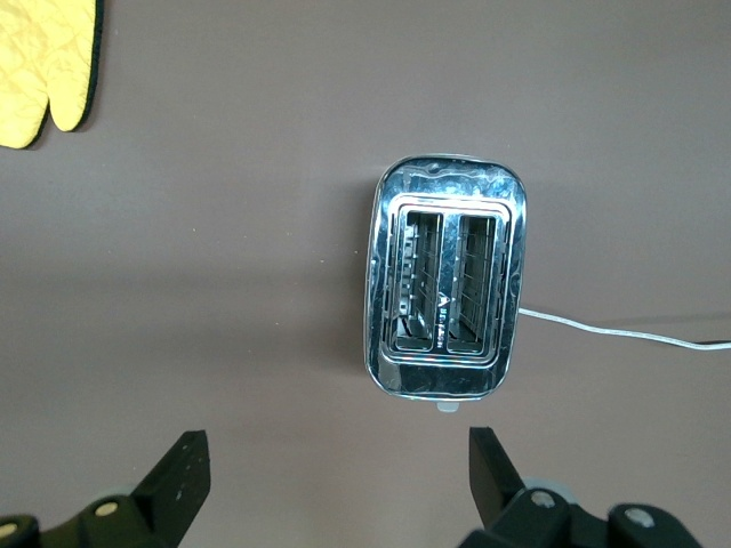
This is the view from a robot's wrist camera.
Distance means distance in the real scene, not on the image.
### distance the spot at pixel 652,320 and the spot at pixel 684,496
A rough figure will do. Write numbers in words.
Twenty-eight centimetres.

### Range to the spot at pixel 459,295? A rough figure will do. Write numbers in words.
Fifty-three centimetres.

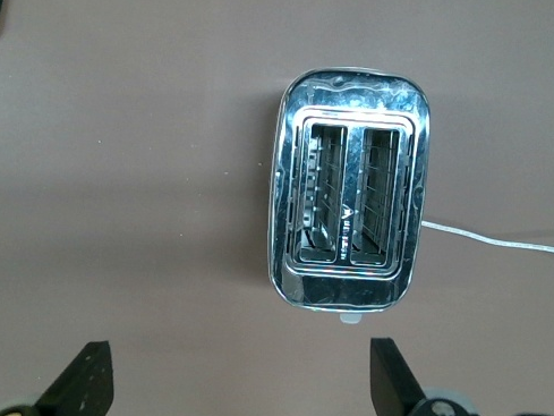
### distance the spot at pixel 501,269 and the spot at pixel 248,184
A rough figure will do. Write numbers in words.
Thirty-nine centimetres.

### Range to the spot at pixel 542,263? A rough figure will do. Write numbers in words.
Sixty-five centimetres.

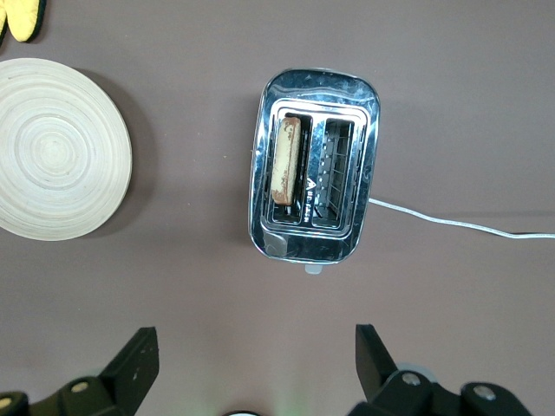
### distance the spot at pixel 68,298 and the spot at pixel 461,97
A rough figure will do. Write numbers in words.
Eighty-three centimetres.

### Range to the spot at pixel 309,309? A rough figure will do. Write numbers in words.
Sixty-six centimetres.

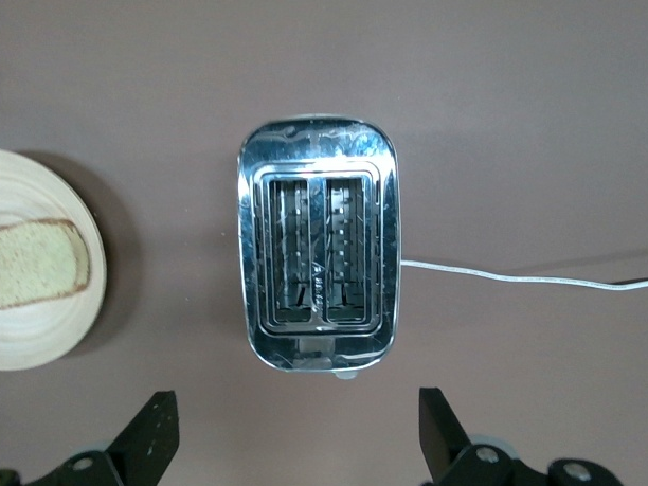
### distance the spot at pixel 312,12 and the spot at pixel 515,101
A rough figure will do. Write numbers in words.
Twenty-nine centimetres.

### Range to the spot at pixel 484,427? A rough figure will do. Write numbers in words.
Sixty-one centimetres.

